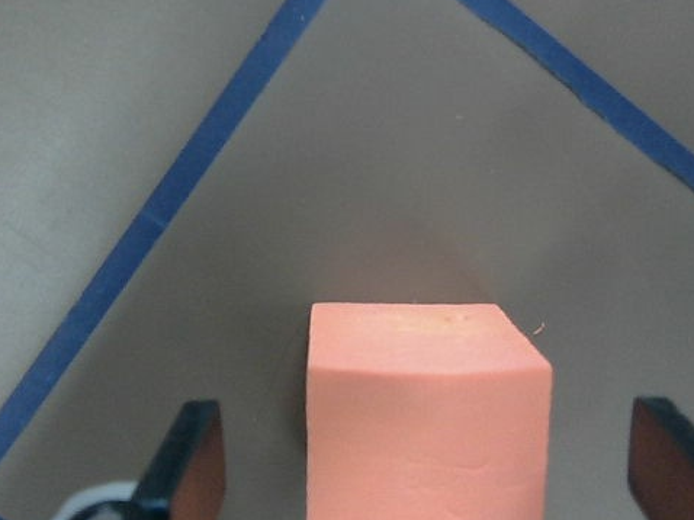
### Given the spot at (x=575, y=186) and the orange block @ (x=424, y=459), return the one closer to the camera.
The orange block @ (x=424, y=459).

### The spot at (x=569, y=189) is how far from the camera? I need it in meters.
Around 0.223 meters.

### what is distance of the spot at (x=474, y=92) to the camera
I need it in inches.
Around 8.5 inches.

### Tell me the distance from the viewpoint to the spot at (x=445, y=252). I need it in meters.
Around 0.226 meters.

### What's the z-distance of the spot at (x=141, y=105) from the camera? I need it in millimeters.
Around 215 millimeters.

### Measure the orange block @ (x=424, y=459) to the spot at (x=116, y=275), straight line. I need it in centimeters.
Around 11.7 centimeters.

